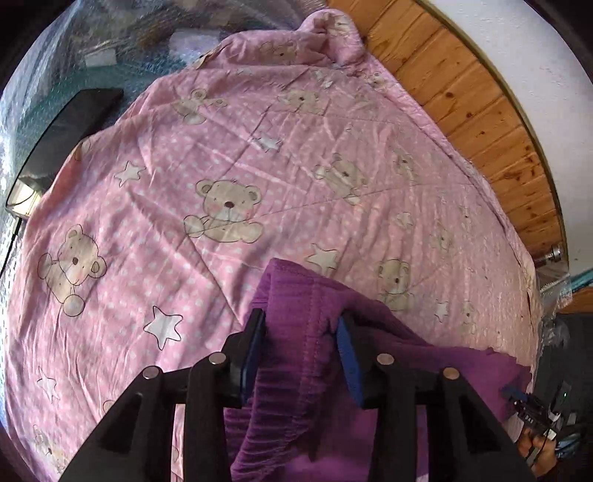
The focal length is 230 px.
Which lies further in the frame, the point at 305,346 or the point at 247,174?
the point at 247,174

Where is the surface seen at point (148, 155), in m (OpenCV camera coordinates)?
(-0.125, -0.083, 0.146)

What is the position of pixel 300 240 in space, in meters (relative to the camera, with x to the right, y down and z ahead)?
(0.001, -0.011, 0.185)

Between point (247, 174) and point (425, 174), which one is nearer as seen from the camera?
point (247, 174)

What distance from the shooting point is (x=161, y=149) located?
0.15 metres

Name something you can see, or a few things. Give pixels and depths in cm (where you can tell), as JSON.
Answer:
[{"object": "purple garment", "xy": [296, 370], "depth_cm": 10.4}, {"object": "dark flat screen", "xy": [62, 136]}, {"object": "white wall", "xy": [537, 55]}, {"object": "pink quilt", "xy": [230, 178], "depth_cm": 17.5}]

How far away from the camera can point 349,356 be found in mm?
89

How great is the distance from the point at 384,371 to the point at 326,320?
49 mm

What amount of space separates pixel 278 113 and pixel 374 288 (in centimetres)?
20.8

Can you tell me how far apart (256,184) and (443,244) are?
0.845 ft

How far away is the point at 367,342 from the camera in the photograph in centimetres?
8.9

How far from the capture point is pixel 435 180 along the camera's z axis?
0.31 meters

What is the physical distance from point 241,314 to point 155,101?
0.707 feet

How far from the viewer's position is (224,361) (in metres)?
0.07

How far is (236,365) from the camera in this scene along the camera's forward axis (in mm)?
73

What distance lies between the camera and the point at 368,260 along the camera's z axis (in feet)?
0.68

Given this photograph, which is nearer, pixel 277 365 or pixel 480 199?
pixel 277 365

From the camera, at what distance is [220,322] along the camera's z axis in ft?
0.47
